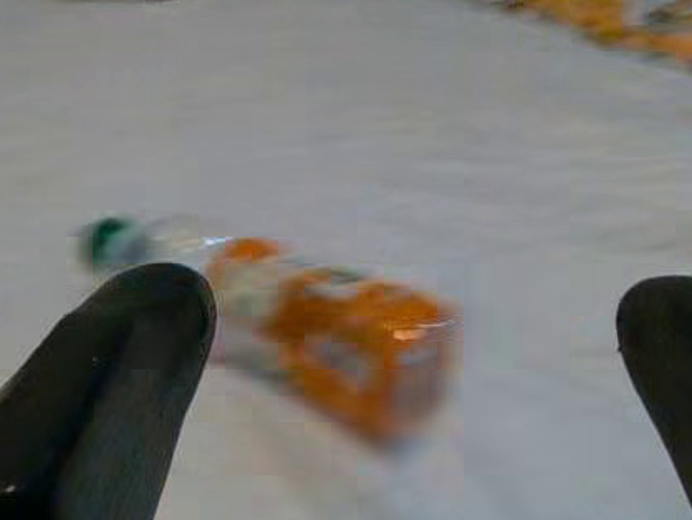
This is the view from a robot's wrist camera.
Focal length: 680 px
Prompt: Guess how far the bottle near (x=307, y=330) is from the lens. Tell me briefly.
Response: Approximately 0.270 m.

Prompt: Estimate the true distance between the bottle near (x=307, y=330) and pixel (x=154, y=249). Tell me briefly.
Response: Around 0.097 m.

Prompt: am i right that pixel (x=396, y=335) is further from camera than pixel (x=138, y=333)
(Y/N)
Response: Y.

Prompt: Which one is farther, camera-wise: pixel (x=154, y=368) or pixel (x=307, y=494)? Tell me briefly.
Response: Farther: pixel (x=307, y=494)

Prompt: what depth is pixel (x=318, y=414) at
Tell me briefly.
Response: Somewhere near 0.278 m.

